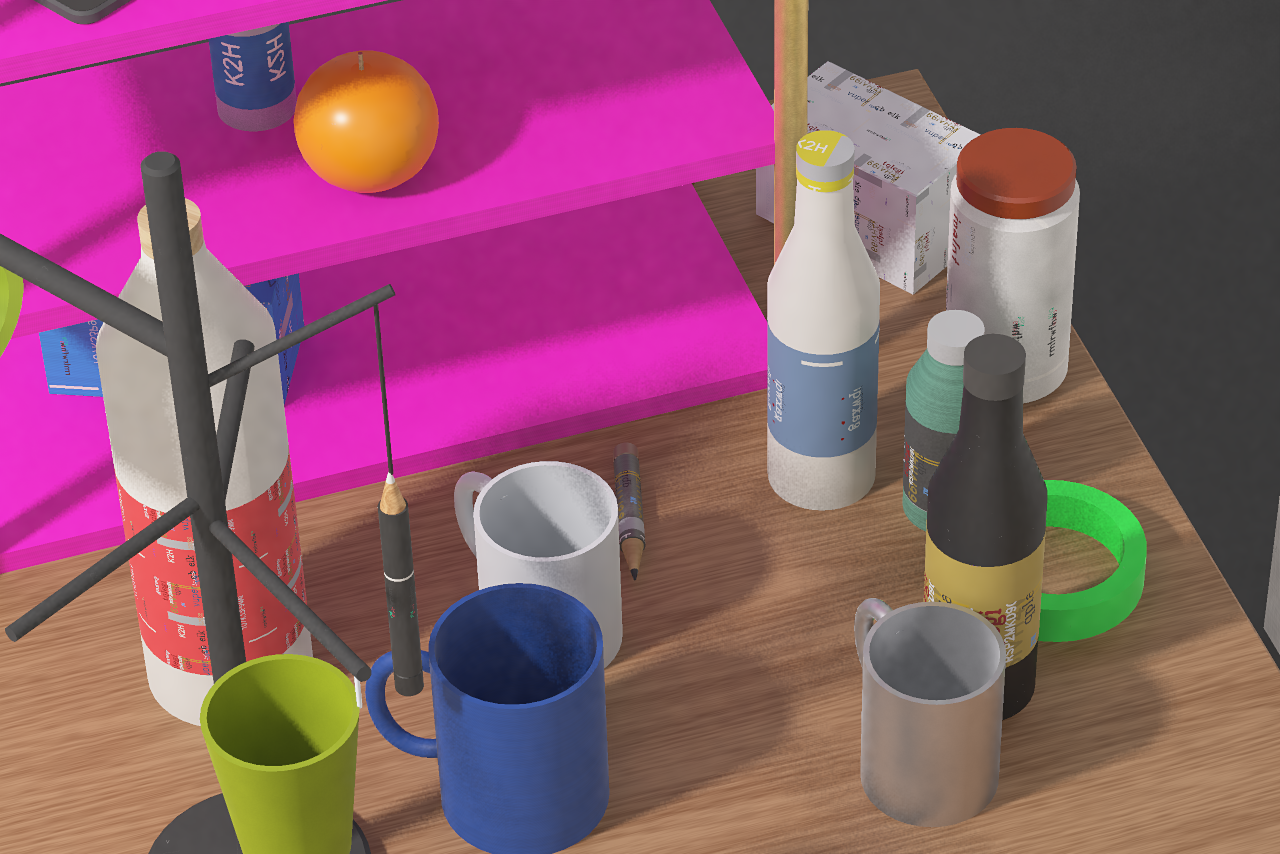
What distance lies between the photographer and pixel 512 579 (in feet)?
6.59

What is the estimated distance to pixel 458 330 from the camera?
2.25 metres

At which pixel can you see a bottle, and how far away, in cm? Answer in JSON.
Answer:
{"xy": [991, 513], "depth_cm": 193.3}

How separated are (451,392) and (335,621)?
0.576ft

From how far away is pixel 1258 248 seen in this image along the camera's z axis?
10.638ft

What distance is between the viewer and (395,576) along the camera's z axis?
71.99 inches

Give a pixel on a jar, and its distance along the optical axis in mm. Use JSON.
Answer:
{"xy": [1017, 246], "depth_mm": 2123}

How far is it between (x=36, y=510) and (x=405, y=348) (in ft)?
0.77

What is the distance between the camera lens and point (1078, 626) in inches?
81.38

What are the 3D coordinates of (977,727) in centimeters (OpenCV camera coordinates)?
(16.8, 14.9, 193.9)

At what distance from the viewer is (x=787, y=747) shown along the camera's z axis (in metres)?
2.02

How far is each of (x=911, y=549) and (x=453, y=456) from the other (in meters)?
0.26

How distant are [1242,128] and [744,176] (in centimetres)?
109.8

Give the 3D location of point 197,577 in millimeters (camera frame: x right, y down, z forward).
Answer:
(-223, 76, 1966)

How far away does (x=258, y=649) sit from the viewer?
201.0 cm

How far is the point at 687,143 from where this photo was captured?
2.11 meters

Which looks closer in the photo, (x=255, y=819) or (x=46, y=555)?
(x=255, y=819)

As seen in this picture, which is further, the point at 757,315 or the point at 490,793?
the point at 757,315

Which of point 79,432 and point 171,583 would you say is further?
point 79,432
